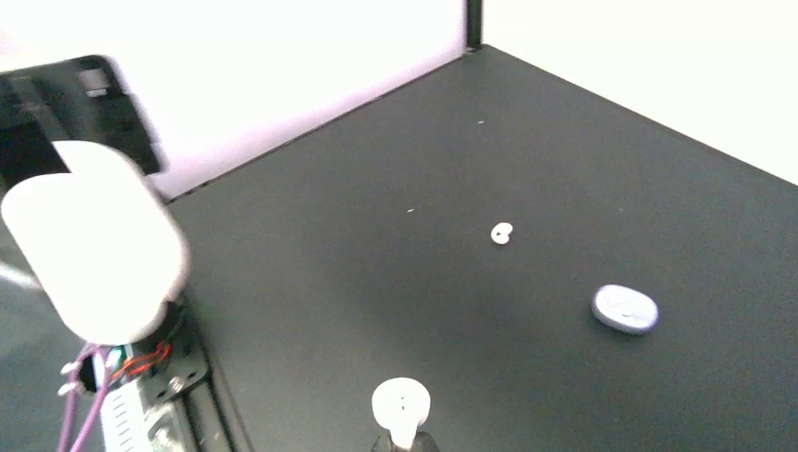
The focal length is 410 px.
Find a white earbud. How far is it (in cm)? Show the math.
Position in the image: (400, 399)
Edge pixels: (372, 395), (423, 422)
Size in the image = √((423 - 372)² + (422 - 395)²) = 58 px
Real size ≈ 1.6 cm
Depth = focal length · real size / size in the image = 410 · 1.6 / 58 = 11.3 cm
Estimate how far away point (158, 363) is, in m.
0.463
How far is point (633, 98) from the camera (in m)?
0.671
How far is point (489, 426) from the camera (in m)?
0.388
